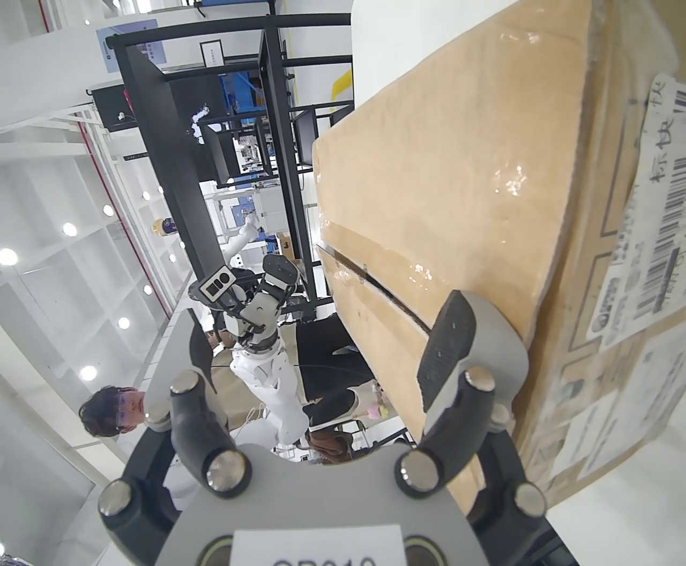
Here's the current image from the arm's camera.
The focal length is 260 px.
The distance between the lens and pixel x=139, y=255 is 4562 mm.
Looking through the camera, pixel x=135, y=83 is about 552 mm away.
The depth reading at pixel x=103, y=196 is 4043 mm.
